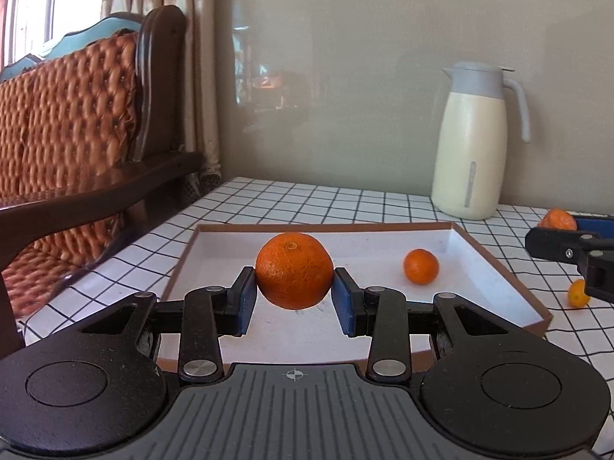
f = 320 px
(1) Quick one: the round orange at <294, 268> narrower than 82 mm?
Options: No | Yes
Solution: Yes
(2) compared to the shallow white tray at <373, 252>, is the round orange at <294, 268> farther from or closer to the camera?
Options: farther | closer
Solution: closer
